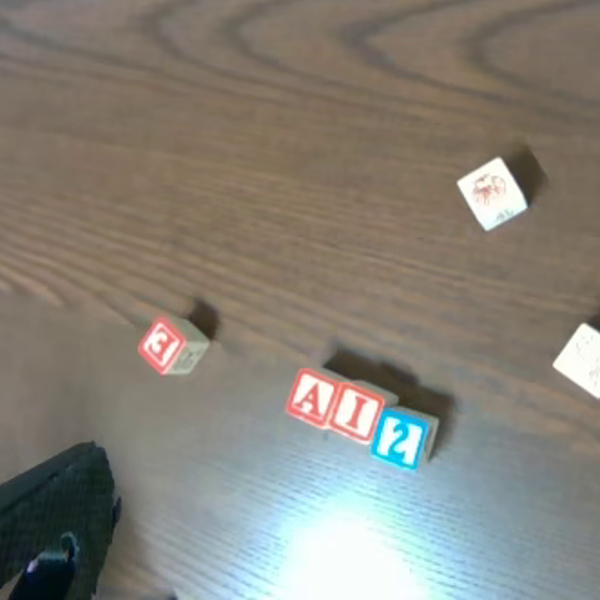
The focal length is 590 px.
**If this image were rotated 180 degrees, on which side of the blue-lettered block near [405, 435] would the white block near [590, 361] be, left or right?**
Left.

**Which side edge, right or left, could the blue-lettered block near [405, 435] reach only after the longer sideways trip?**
Left.

